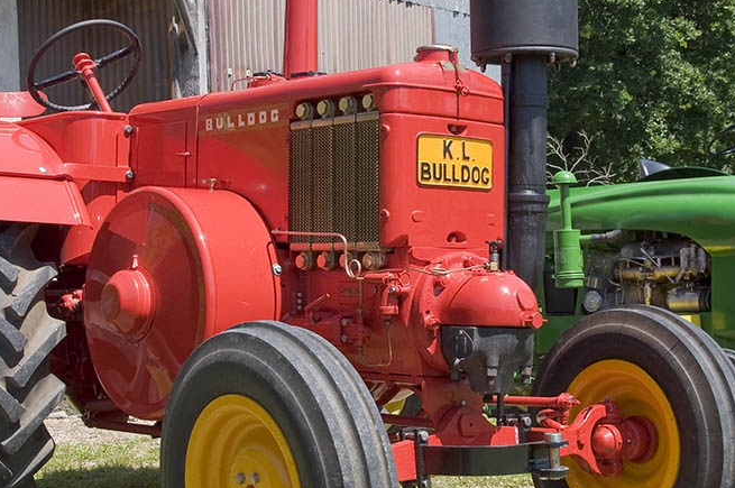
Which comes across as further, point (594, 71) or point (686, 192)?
point (594, 71)

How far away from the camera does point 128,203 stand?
445 cm

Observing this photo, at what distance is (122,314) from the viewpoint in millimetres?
4272

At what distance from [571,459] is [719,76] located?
14134 mm

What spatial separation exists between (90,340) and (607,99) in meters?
13.7

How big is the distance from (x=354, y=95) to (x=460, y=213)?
55 centimetres

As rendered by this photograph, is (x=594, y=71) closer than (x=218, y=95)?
No

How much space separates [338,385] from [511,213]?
128 cm

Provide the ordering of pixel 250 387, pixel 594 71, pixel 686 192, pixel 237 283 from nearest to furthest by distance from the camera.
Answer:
pixel 250 387, pixel 237 283, pixel 686 192, pixel 594 71

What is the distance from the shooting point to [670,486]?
4198mm

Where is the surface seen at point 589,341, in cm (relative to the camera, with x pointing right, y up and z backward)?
(86, -38, -461)

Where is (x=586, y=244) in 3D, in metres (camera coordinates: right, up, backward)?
(1.20, 0.00, -6.53)

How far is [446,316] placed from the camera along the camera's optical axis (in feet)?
12.7

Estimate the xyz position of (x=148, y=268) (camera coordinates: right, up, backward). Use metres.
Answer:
(-0.80, -0.09, -4.35)

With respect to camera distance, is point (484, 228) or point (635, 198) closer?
point (484, 228)

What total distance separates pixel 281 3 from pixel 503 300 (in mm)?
7569

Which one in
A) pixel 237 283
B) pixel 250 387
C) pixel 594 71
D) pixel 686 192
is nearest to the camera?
pixel 250 387

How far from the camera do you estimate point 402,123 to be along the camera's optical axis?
401 centimetres

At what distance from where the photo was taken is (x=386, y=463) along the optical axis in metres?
3.11

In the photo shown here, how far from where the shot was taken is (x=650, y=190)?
21.0 ft

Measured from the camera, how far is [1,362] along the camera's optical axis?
4.26 metres

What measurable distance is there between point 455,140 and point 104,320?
1.46 metres

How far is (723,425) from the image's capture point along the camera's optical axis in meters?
4.09
